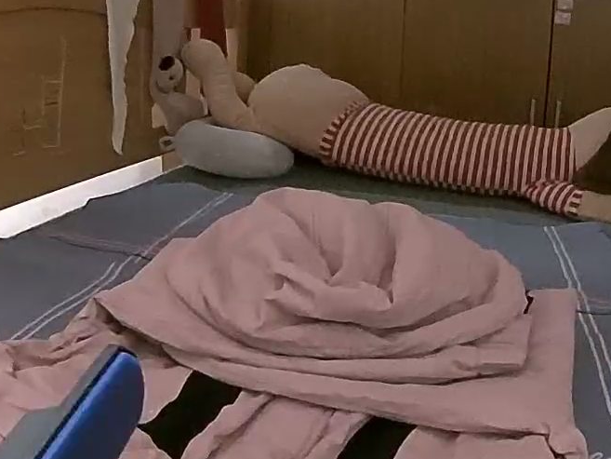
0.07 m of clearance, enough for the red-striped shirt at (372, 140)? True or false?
False

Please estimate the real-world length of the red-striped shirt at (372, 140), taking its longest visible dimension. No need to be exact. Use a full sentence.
Tip to tip, the red-striped shirt at (372, 140) measures about 0.5 m.

